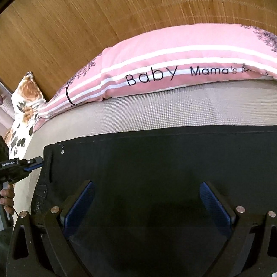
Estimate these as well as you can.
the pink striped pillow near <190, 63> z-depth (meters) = 0.17
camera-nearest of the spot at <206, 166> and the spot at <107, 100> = spot at <206, 166>
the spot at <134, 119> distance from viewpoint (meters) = 0.23
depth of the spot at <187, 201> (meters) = 0.13
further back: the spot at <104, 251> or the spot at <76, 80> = spot at <76, 80>
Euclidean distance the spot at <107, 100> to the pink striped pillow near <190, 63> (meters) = 0.20
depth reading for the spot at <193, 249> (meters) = 0.09
